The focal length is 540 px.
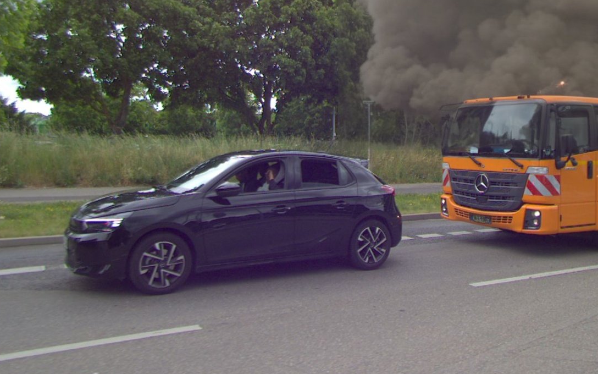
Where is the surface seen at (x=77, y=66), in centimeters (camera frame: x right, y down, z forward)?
(-896, -471, 2222)

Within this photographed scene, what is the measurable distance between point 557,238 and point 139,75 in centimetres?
1853

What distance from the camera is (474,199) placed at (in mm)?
8472

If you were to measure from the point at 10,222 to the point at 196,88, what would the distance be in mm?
17400

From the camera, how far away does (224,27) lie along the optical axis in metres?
20.2

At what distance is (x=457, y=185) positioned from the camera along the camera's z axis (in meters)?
8.65

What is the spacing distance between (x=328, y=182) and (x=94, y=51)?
13.8m

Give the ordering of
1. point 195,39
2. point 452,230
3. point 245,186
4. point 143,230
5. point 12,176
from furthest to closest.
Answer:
point 195,39 → point 12,176 → point 452,230 → point 245,186 → point 143,230

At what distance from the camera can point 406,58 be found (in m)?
22.8

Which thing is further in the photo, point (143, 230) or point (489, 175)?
point (489, 175)

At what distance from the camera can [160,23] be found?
22.4 m

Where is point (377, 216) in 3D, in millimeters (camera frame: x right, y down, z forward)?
(1008, 359, 6887)

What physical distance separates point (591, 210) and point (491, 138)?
1.75m

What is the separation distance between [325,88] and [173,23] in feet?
29.4

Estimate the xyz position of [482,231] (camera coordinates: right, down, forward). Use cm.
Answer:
(327, 75, 954)

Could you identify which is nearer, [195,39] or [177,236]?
[177,236]

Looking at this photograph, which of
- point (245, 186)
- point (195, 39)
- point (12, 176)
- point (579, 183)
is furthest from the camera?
point (195, 39)

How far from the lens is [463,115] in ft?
31.7

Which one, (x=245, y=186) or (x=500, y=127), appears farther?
(x=500, y=127)

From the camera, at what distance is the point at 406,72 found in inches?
909

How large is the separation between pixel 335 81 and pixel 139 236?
834 inches

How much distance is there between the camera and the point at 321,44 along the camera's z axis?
2376 cm

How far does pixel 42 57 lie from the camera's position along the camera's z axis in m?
20.1
